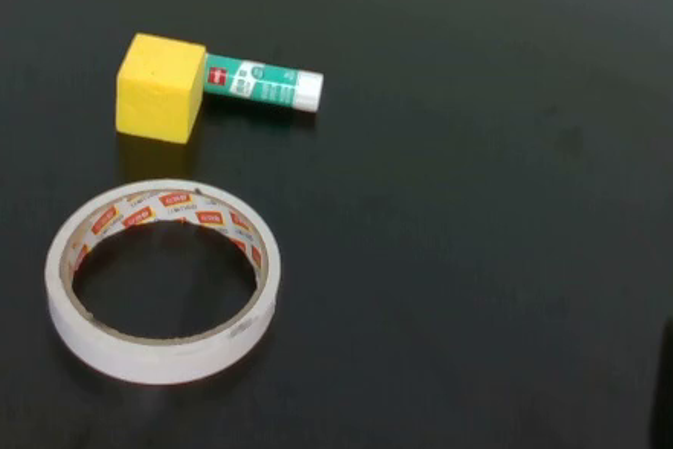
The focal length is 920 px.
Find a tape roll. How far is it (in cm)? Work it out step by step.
Pixel: (130, 358)
Edges: (46, 282), (278, 282)
Size in pixels = 278 - 46 = 232 px
Physical size ≈ 8.9 cm
Distance from the camera = focal length × physical size / size in pixels = 920 × 8.9 / 232 = 35.3 cm
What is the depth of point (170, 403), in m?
0.35
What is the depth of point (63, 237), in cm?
37.3
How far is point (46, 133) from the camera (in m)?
0.44
